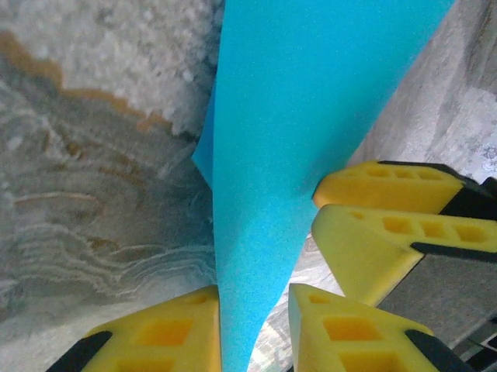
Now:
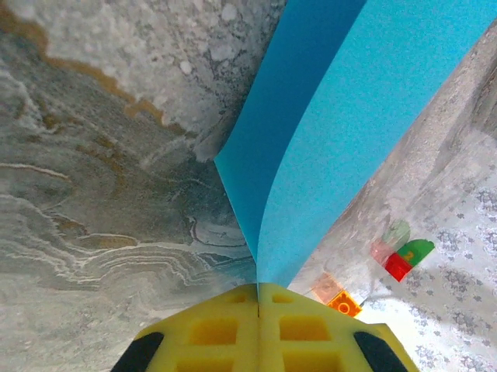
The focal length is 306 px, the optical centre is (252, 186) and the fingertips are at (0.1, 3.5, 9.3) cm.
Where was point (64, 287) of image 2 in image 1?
[104, 302]
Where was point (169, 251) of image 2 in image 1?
[195, 254]
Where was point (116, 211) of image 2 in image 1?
[142, 223]
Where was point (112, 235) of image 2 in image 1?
[141, 247]
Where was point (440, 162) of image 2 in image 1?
[441, 125]
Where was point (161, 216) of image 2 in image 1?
[184, 221]
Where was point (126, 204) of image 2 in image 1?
[150, 215]
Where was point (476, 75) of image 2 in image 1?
[465, 33]
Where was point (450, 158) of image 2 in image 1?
[450, 120]
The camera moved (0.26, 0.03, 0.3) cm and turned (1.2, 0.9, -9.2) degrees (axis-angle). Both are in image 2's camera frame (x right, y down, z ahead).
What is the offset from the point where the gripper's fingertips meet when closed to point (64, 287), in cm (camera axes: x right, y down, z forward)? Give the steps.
Match in image 1: (104, 302)
Lens distortion: small
Without the rotation = (104, 302) rotated by (-1.2, -0.9, 9.2) degrees = (79, 284)
Parallax in x = 79 - 64 = 15 px
Pixels from centre = 79 - 252 = -173 px
Depth = (focal length * move right - pixels from centre * move ahead) / parallax = (306 * 0.26 - (-173) * 0.3) / 15 = (79.56 - (-51.9)) / 15 = 131.46 / 15 = 8.8 cm
Right of the camera = (x - centre x) * depth / focal length = (64 - 252) * 8.8 / 306 = -5.4 cm
Down from the camera = (y - centre y) * depth / focal length = (287 - 186) * 8.8 / 306 = 2.9 cm
Offset = (right, down, depth) - fingertips = (-5.4, 2.9, 8.8) - (0.1, 3.5, 9.3) = (-5.5, -0.6, -0.5) cm
Between the fingers? no
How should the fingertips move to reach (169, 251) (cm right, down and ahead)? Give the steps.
Match in image 1: (195, 254)
Lens distortion: small
Without the rotation = (195, 254) rotated by (-1.2, -0.9, 9.2) degrees = (179, 250)
Parallax in x = 179 - 169 = 10 px
Pixels from centre = 179 - 252 = -73 px
Depth = (focal length * move right - pixels from centre * move ahead) / parallax = (306 * 0.26 - (-73) * 0.3) / 10 = (79.56 - (-21.9)) / 10 = 101.46 / 10 = 10.1 cm
Right of the camera = (x - centre x) * depth / focal length = (169 - 252) * 10.1 / 306 = -2.7 cm
Down from the camera = (y - centre y) * depth / focal length = (251 - 186) * 10.1 / 306 = 2.1 cm
Offset = (right, down, depth) - fingertips = (-2.7, 2.1, 10.1) - (0.1, 3.5, 9.3) = (-2.8, -1.4, 0.8) cm
Between the fingers? maybe
